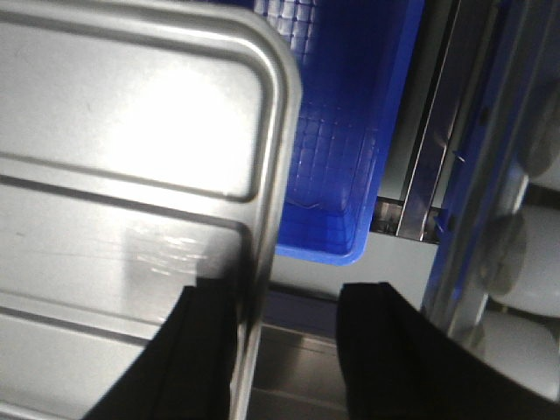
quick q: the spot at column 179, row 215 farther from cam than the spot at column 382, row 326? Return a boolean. true
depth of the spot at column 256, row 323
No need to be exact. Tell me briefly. I'd say 12 centimeters.
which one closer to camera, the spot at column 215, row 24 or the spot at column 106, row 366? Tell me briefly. The spot at column 215, row 24, I think.
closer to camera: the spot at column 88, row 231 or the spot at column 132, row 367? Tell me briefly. The spot at column 132, row 367 is closest.
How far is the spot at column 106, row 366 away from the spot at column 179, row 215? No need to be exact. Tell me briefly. 6 centimeters or so.
